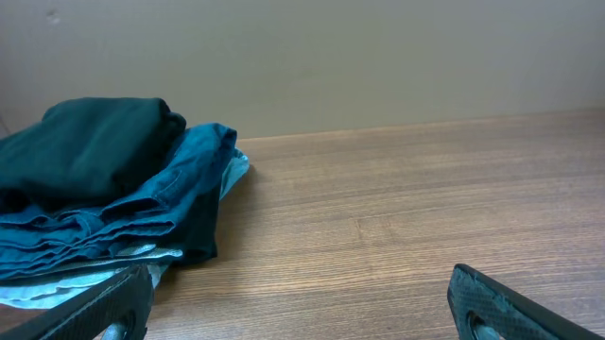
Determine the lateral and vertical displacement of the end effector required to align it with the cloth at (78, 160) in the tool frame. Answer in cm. 21.1 cm left, 4.5 cm down
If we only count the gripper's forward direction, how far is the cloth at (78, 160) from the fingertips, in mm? 190 mm
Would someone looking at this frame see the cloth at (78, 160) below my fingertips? no
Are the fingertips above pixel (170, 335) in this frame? yes
